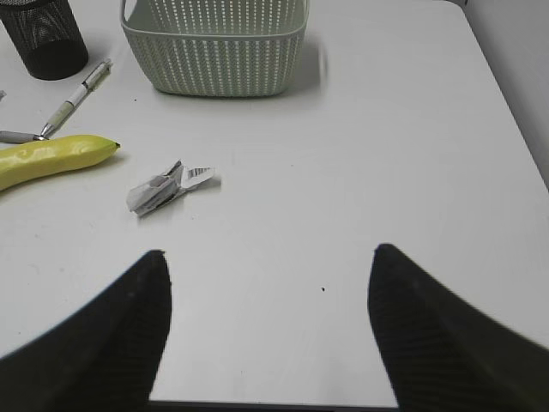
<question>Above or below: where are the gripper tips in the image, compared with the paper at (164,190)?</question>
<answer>Below.</answer>
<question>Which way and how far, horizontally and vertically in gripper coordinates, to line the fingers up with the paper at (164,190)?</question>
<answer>Left 9.7 centimetres; down 9.1 centimetres.</answer>
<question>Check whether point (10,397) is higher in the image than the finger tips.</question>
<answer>No.</answer>
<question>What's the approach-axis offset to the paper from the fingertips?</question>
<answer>About 26.5 centimetres.</answer>
